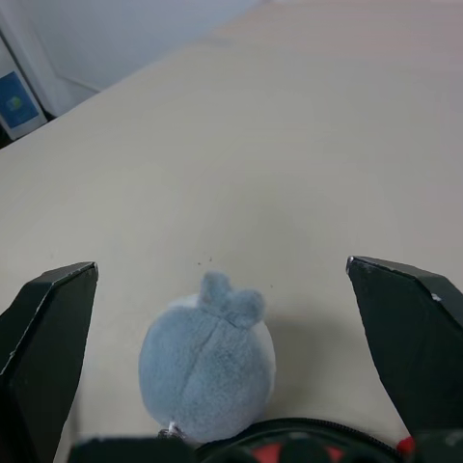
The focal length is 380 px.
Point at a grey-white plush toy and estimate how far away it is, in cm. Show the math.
Position in the image: (207, 356)
Edge pixels: (149, 328), (272, 390)
Apparent span = √((272 - 149)² + (390 - 328)²) = 138 px
Actual span ≈ 6.7 cm
Distance = focal length × actual span / apparent span = 380 × 6.7 / 138 = 18.4 cm
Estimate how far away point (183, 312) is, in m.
0.19
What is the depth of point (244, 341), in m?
0.18
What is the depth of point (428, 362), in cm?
7.0
